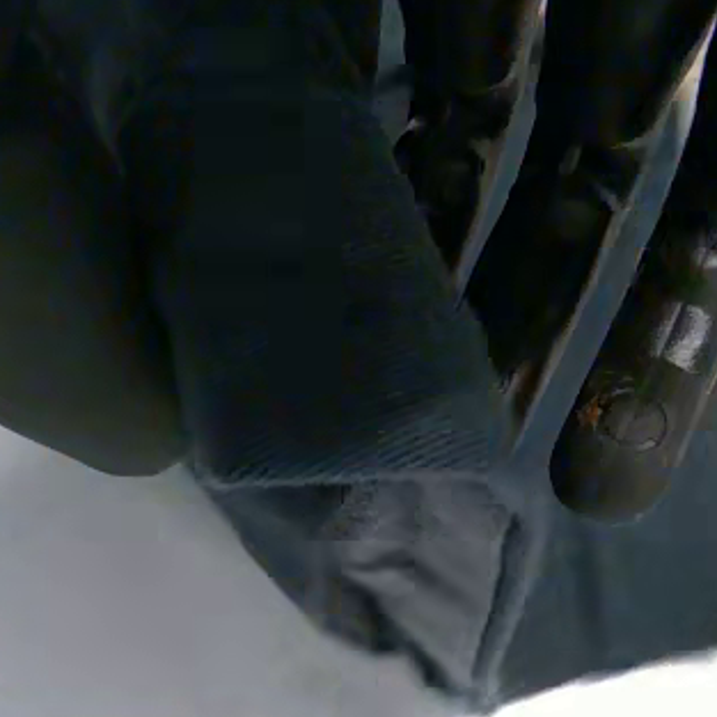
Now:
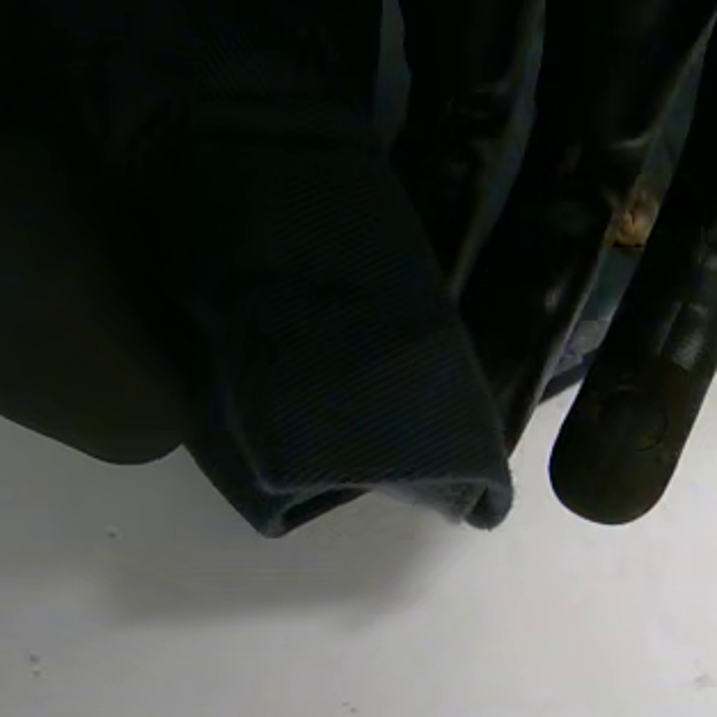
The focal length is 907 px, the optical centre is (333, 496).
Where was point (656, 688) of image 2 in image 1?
out of view
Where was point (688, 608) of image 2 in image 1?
out of view
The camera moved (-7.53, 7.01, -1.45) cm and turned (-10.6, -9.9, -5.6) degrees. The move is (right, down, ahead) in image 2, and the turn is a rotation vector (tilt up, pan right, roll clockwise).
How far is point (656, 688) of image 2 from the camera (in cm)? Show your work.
In image 1: out of view, so can't triangulate
Depth by eye ≈ 19.2 cm
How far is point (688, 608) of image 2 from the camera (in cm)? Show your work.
In image 1: out of view, so can't triangulate
Depth by eye ≈ 20.5 cm
